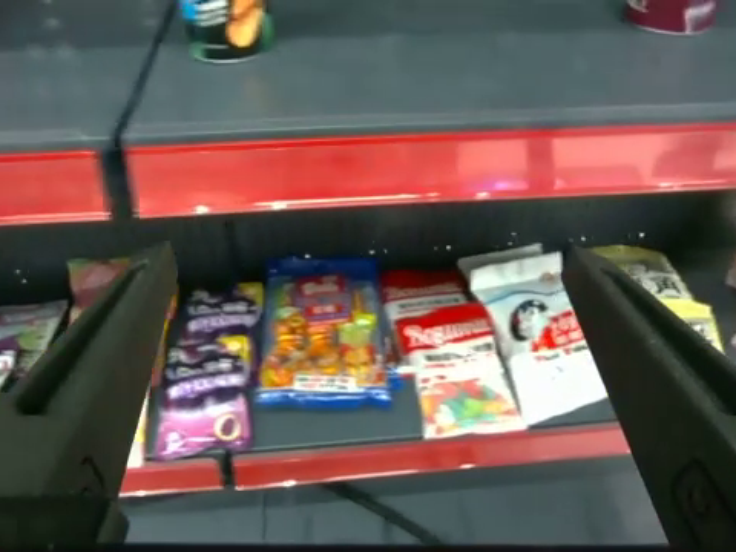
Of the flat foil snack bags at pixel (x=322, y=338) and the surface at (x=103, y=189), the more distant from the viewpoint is the flat foil snack bags at pixel (x=322, y=338).
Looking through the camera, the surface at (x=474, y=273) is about 27 in away.
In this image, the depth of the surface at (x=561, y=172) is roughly 12 in.
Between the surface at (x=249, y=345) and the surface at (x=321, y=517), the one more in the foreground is the surface at (x=249, y=345).
